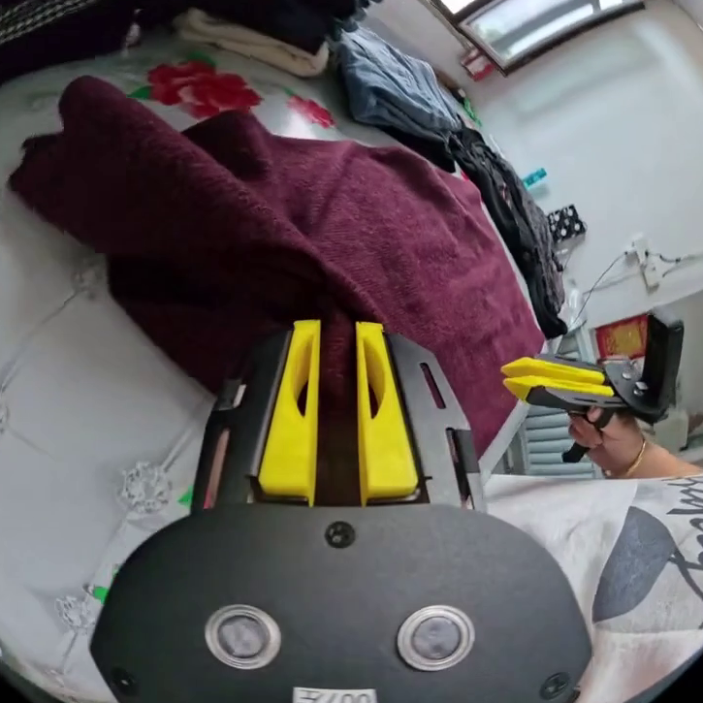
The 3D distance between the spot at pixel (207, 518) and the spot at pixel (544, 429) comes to 272 cm.
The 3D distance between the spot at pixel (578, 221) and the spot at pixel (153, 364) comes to 250 cm.
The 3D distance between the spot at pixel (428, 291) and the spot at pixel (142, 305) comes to 35 cm.
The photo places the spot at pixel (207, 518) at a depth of 5 cm.
